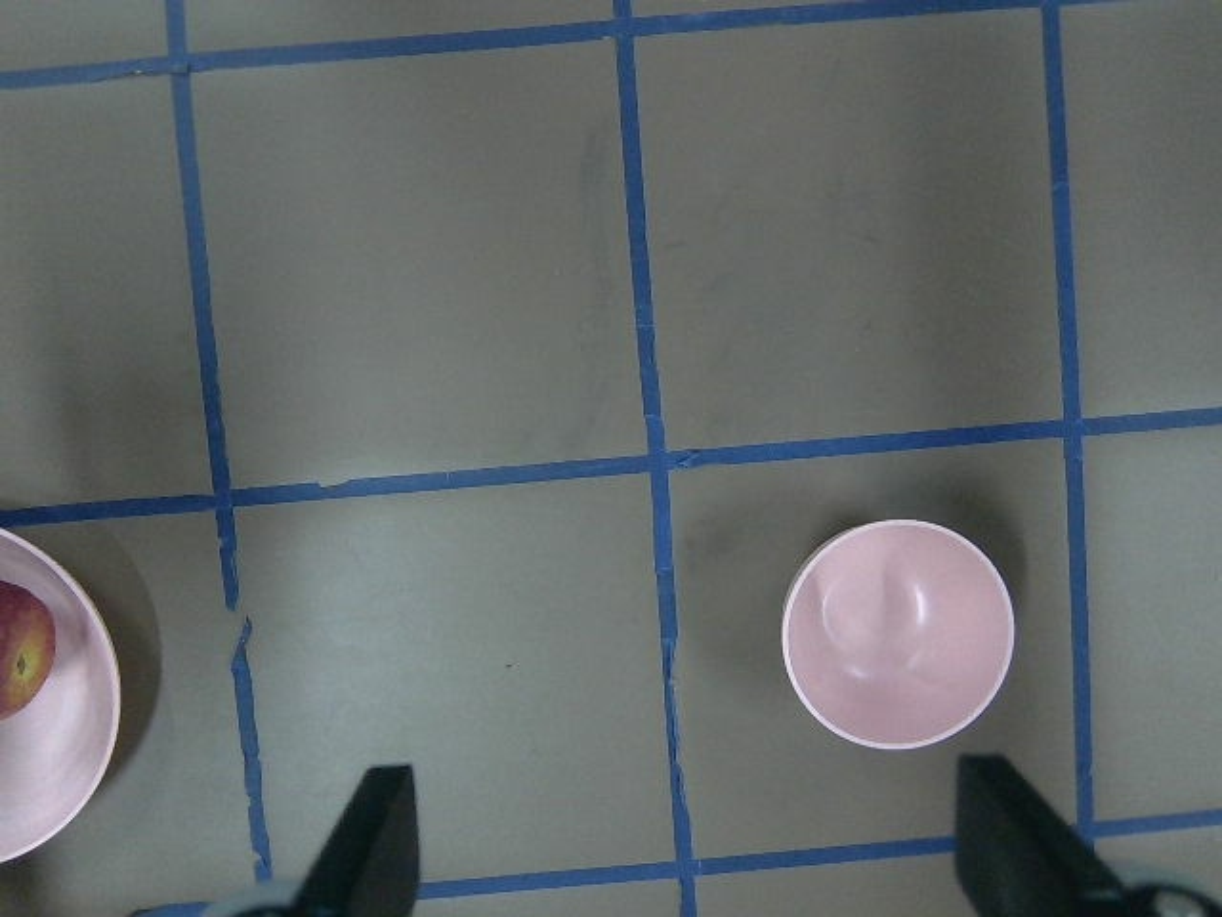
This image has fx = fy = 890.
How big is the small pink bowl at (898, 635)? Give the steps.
True size ≈ 11.7 cm
Opposite edges: (783, 634), (1012, 634)
Size in pixels = 1012 − 783 = 229 px
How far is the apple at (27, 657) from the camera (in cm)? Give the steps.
True size ≈ 5.7 cm
Opposite edges: (27, 591), (27, 702)
Size in pixels = 702 − 591 = 111 px
Distance from the camera = focal length × true size ÷ size in pixels = 890 × 5.7 ÷ 111 = 45.7 cm
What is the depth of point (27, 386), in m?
0.491
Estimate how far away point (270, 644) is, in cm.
50.2
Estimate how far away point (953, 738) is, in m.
0.516
